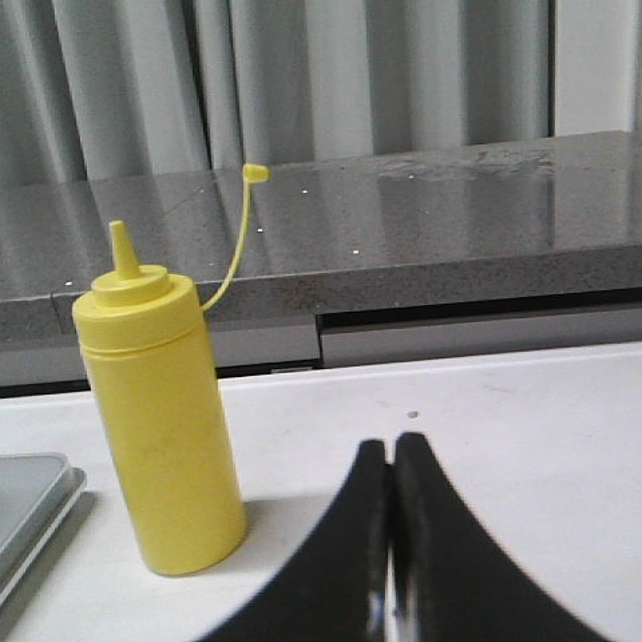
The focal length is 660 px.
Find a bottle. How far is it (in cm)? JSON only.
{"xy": [138, 320], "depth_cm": 32.2}
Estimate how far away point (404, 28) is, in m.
1.126
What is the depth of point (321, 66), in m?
1.136
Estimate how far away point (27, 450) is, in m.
0.530
